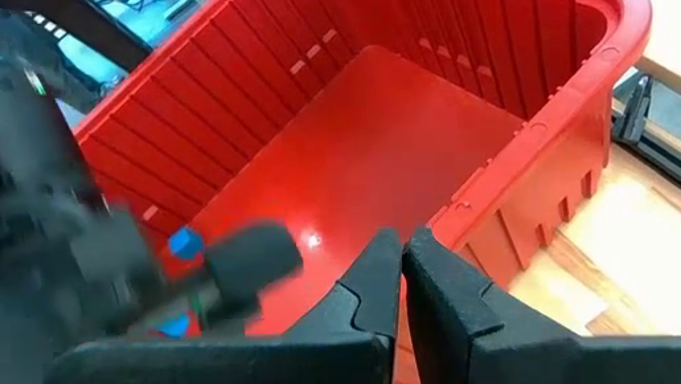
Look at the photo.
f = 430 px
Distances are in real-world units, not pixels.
Between the spot at pixel 656,130 and the spot at pixel 118,323, the distance is 46.8 centimetres.
Between the spot at pixel 86,15 and the spot at pixel 70,19, the distance is 1.5 centimetres.
Between the spot at pixel 42,167 and the spot at pixel 95,246, the distance is 4.8 centimetres.
Relative to the camera, the spot at pixel 95,246 sits at a depth of 15.8 centimetres.
From where the picture was taken, the spot at pixel 656,130 is about 39.7 centimetres away.
Checking the spot at pixel 118,323 against the spot at pixel 70,19, the one with less depth is the spot at pixel 118,323.
The camera sees the spot at pixel 626,318 at a depth of 34.7 centimetres.
